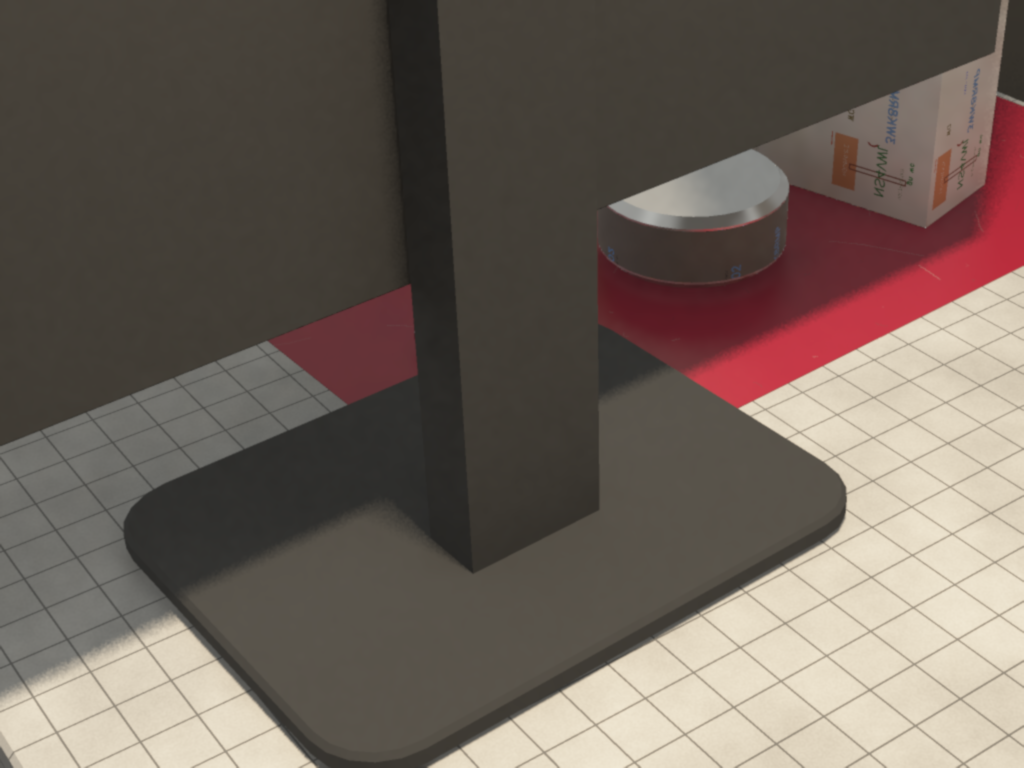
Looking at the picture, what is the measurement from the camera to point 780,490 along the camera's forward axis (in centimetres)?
60.5

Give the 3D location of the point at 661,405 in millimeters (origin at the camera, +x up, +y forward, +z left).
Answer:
(-8, 652, -57)

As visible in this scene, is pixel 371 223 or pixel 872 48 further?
pixel 872 48

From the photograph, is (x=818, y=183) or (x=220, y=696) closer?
(x=220, y=696)

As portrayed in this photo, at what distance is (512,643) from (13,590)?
0.588ft

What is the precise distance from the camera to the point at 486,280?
1.700ft

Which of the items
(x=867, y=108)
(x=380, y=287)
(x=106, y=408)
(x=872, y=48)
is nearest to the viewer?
(x=380, y=287)

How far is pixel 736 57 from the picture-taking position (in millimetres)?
582

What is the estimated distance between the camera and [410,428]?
0.645 meters

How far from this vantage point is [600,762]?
20.19 inches

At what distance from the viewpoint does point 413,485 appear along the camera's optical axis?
615 mm

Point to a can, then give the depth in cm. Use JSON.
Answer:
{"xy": [701, 225], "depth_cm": 72.5}

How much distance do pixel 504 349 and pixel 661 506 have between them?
100 mm

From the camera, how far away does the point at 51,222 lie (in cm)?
44.9

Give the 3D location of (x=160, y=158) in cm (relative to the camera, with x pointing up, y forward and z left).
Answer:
(6.1, 46.1, 9.5)

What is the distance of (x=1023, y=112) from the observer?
88.2 centimetres

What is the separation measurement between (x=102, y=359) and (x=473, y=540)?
14.7cm

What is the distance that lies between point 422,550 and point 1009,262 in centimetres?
32.2
